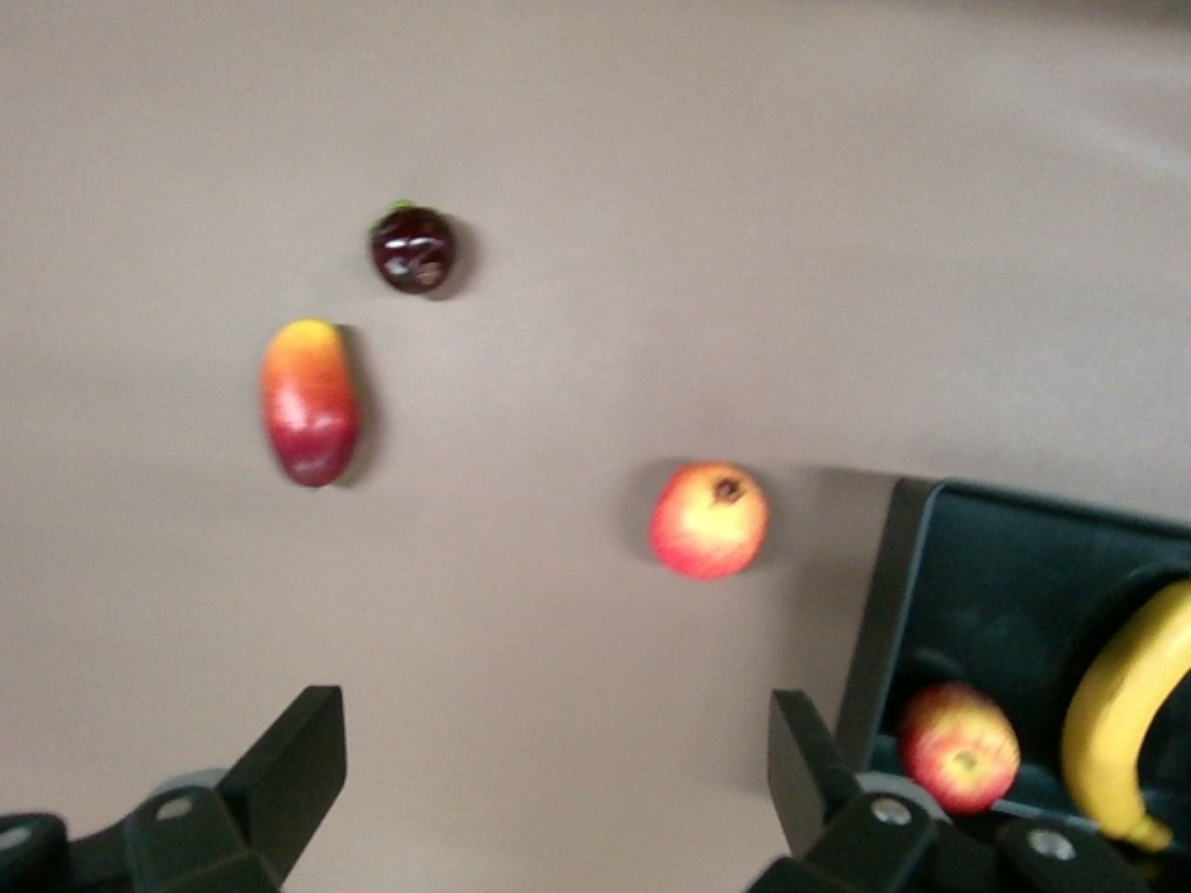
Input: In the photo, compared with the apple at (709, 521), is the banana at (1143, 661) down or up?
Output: down
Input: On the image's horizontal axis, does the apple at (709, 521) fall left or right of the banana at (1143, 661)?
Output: left
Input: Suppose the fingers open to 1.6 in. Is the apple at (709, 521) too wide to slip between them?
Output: yes
